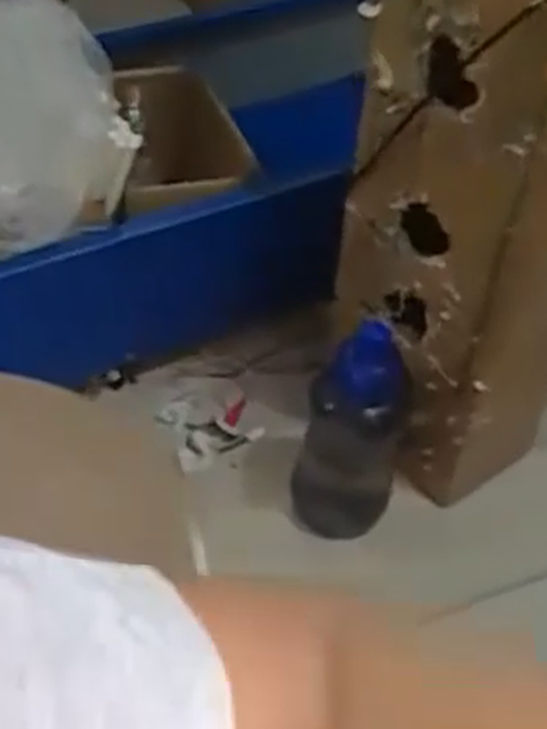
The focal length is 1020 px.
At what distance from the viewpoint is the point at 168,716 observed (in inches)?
9.71

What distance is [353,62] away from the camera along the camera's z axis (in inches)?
56.95

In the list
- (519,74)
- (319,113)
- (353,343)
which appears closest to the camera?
(519,74)

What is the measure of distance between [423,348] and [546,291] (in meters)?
0.139

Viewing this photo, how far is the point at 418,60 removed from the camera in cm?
90.0

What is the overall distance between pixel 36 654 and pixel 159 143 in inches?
45.56

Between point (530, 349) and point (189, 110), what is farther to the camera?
point (189, 110)

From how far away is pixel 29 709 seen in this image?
0.711 feet

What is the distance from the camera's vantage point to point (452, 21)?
0.852m

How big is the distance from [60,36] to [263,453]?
1.678ft

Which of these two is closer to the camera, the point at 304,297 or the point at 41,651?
the point at 41,651

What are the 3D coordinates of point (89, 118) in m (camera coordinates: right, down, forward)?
(-0.188, -0.251, 1.026)

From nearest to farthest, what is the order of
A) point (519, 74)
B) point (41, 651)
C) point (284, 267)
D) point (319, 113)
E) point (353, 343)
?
point (41, 651)
point (519, 74)
point (353, 343)
point (284, 267)
point (319, 113)

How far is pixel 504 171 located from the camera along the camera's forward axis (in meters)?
0.884

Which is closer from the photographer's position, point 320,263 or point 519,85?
point 519,85

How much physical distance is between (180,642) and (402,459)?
878mm

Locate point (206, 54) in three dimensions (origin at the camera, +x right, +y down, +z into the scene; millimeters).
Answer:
(-98, -452, 1485)

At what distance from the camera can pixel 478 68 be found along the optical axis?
0.835 m

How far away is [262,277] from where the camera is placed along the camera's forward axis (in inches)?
47.13

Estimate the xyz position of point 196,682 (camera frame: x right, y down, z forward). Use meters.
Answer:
(-0.020, 0.082, 0.262)

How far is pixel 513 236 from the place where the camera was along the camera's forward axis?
92.3 cm

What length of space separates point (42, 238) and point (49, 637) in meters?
0.843

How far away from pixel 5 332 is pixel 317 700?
2.761ft
